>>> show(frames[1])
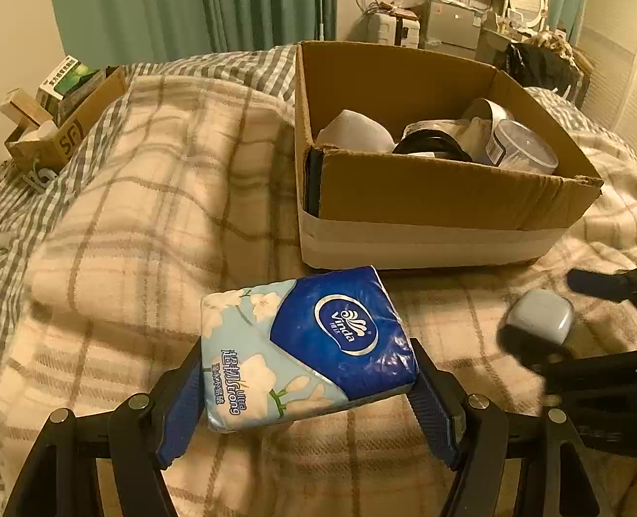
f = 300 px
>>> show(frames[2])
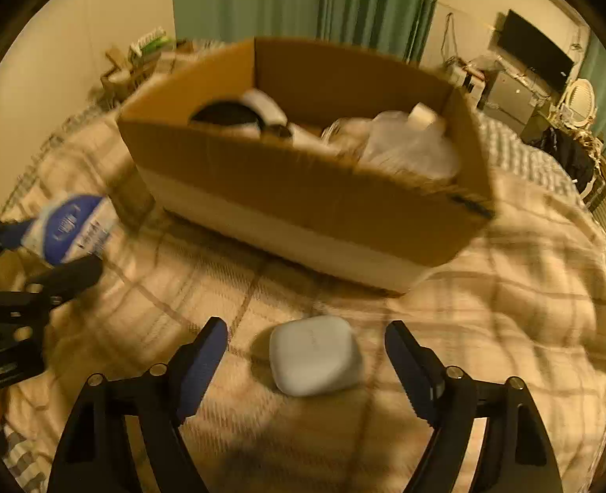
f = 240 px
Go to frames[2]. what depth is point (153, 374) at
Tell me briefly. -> Roughly 6.4 cm from the viewpoint.
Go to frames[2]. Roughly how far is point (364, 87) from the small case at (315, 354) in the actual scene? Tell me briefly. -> About 24.1 cm, straight-line.
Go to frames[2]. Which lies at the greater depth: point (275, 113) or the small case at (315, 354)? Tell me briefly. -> Farther: point (275, 113)
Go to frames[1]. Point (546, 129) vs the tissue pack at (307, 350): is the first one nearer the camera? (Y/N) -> N.
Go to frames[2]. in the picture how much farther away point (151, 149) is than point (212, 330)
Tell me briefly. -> Just about 2.1 cm.
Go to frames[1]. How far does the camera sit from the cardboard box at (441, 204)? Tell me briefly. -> About 14.4 cm.
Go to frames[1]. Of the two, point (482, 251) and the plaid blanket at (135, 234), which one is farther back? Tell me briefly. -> Point (482, 251), I'd say.
